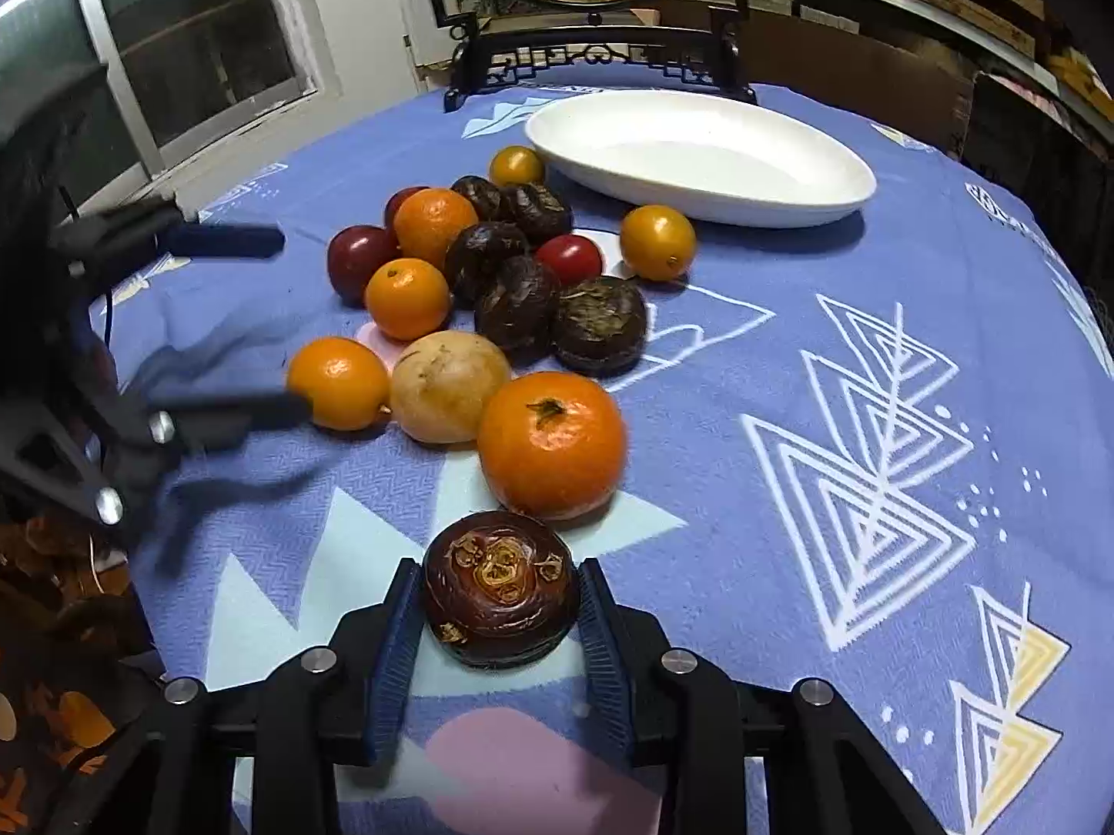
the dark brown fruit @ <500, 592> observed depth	10.7 cm
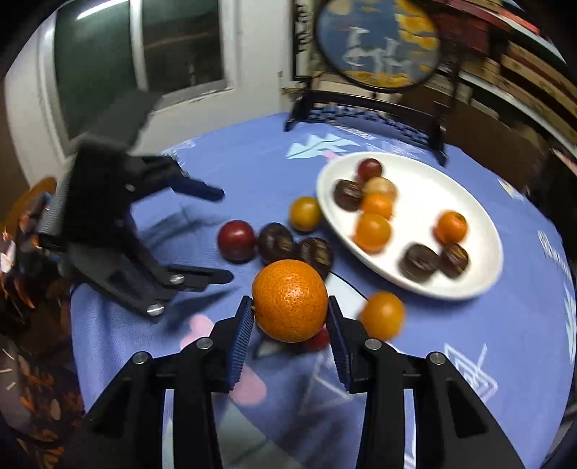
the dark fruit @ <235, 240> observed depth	19.4 cm
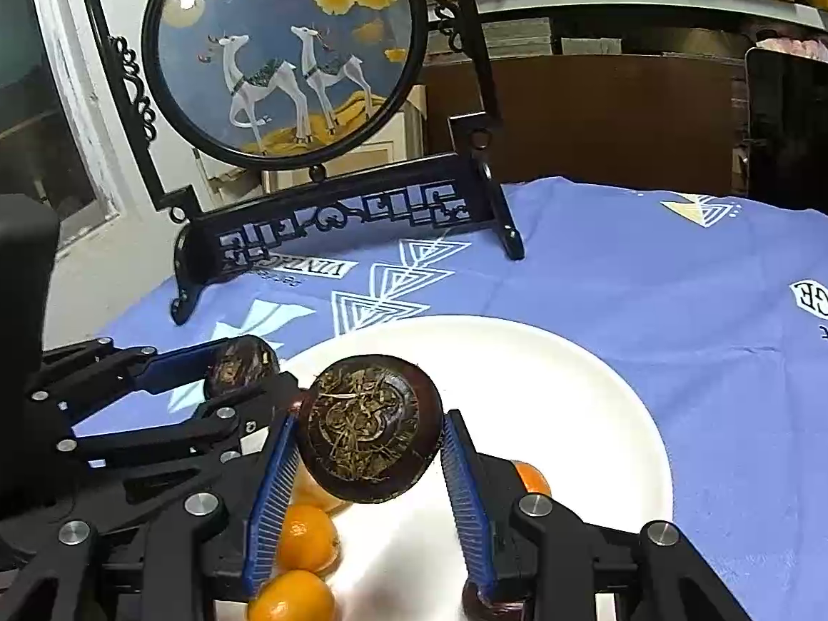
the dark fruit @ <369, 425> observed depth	10.7 cm
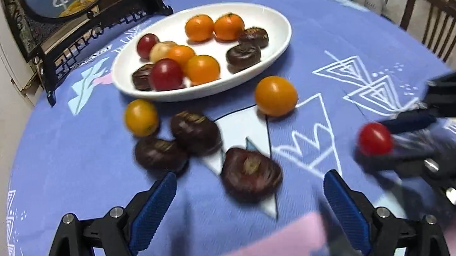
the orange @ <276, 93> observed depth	15.7 cm
